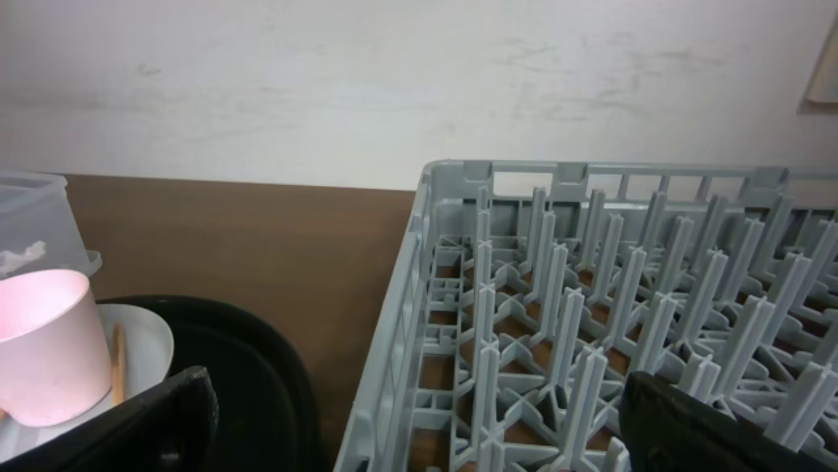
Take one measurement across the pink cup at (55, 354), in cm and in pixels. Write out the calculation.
Physical span ≈ 10.0 cm
Opposite edges: (55, 270), (55, 424)
Apparent span = 424 - 270 = 154 px
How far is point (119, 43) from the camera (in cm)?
62.5
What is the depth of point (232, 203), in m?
0.62
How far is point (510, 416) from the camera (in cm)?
26.6
